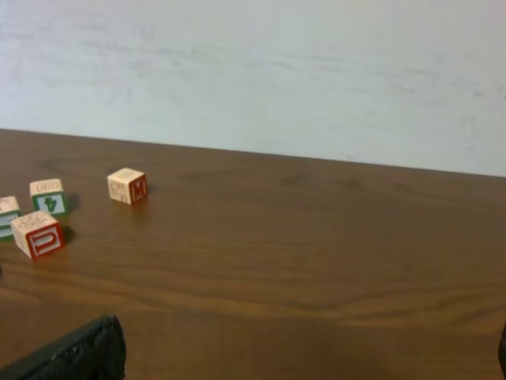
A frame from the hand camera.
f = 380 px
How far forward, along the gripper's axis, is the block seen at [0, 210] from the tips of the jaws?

10.1 inches.

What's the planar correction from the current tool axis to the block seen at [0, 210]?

Left by 11.7 inches; down by 3.2 inches.

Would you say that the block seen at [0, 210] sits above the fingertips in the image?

Yes.

